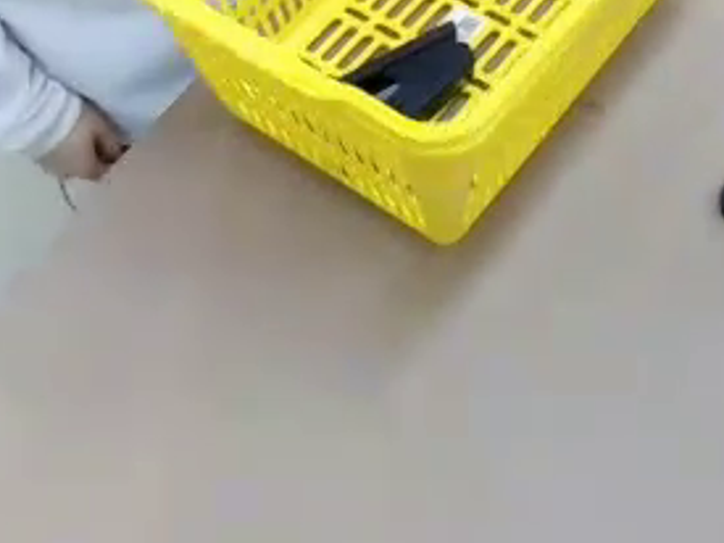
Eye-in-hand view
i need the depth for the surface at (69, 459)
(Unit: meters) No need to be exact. About 0.56 m from the camera.
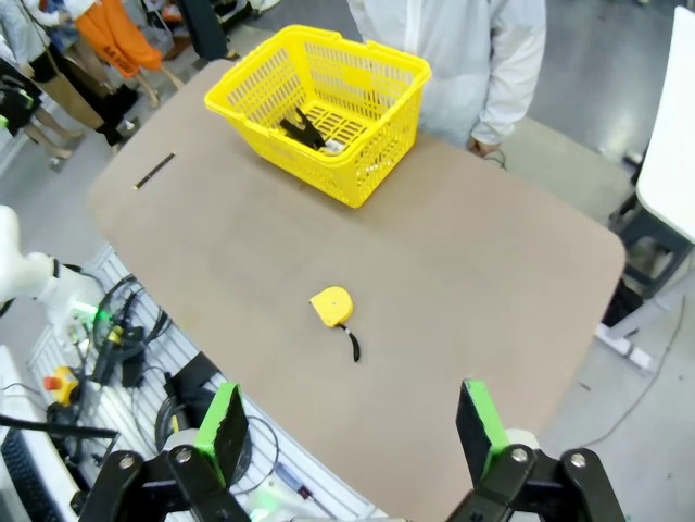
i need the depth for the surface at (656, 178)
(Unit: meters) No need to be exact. About 0.63 m from the camera.
